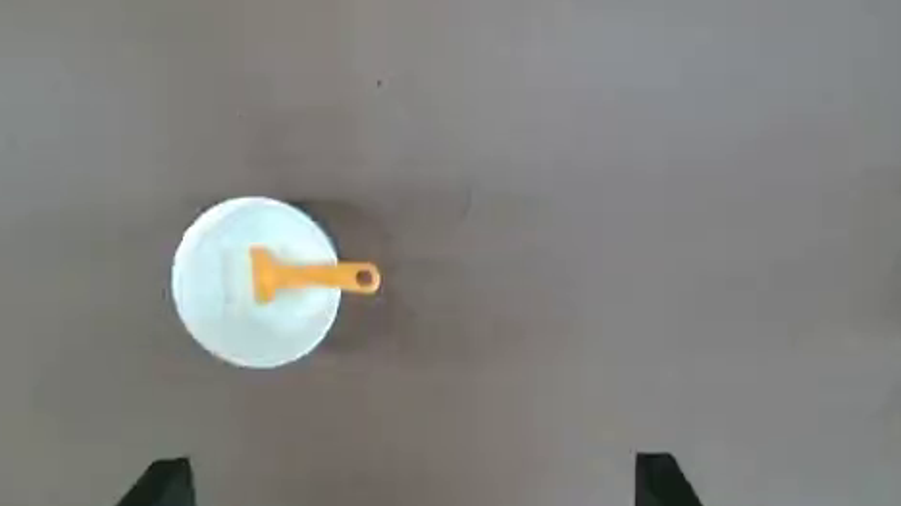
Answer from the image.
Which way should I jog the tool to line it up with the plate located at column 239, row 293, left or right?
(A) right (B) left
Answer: B
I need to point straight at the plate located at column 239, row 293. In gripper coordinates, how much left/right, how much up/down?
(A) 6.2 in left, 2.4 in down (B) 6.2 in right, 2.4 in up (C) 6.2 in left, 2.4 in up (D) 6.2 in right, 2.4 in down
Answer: A
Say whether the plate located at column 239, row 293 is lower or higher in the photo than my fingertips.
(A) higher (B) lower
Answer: A
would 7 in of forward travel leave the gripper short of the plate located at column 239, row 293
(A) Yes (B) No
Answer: A
